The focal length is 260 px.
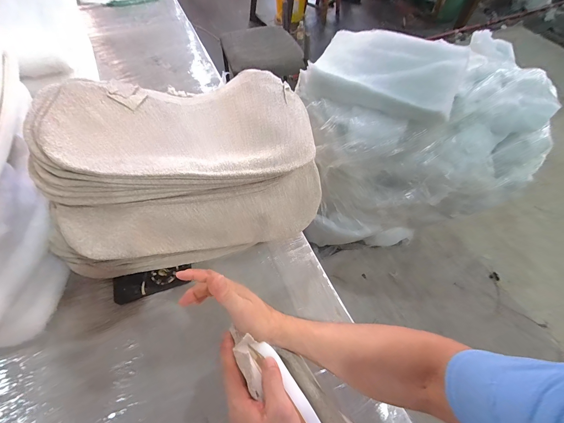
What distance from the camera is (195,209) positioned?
467mm

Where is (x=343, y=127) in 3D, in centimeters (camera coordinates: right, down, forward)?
(25.1, -33.9, 106.2)

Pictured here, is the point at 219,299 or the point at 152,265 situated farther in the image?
the point at 152,265

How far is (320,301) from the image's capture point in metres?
0.594

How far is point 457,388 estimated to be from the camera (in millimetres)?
281

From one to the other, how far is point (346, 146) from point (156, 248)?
0.841 meters

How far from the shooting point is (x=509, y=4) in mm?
1657

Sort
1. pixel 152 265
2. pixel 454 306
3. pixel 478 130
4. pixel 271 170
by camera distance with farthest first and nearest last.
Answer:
pixel 454 306
pixel 478 130
pixel 152 265
pixel 271 170

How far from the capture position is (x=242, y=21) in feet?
7.442

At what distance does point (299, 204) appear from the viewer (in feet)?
1.798

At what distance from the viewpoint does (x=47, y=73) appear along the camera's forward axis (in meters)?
0.618

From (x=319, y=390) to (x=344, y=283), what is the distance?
3.384ft

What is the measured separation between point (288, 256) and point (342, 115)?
0.706 metres

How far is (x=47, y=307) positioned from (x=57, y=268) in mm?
76

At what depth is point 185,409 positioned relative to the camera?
490mm

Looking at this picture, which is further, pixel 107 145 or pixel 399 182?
pixel 399 182

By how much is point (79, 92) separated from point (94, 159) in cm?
14.3

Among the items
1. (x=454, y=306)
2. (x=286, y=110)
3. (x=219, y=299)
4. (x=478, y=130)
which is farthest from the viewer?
(x=454, y=306)

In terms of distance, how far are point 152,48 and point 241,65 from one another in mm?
621

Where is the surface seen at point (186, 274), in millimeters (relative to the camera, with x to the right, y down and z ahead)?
(-142, 92, 387)

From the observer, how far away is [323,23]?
2.301m

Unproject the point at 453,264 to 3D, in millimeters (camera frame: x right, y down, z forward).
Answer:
(976, 304, 1490)

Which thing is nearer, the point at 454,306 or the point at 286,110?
the point at 286,110
